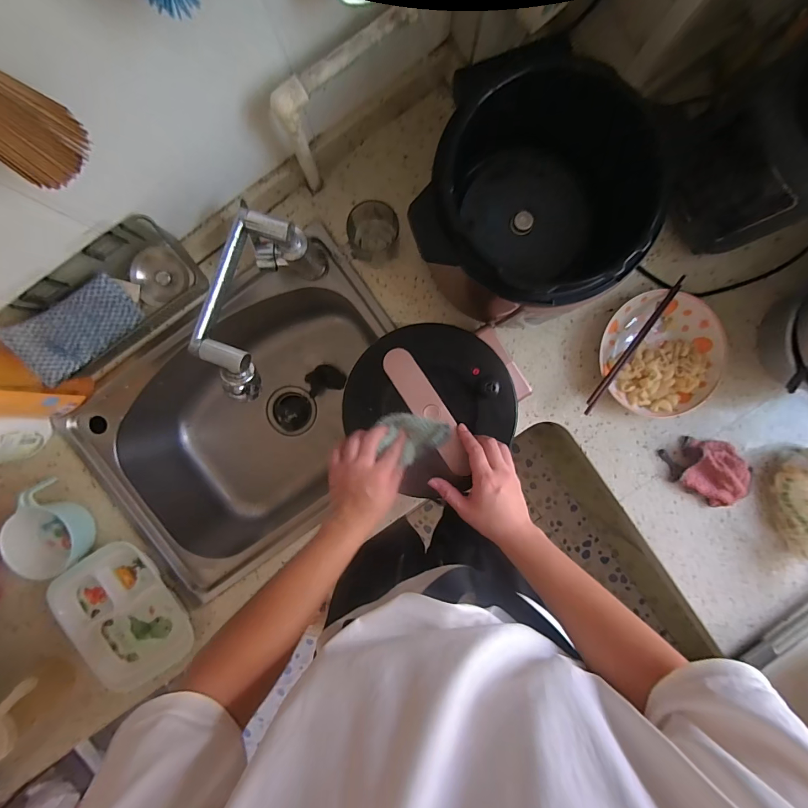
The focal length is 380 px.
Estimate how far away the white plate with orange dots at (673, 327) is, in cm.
62.1
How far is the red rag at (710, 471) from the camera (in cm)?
62.6
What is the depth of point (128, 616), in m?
0.630
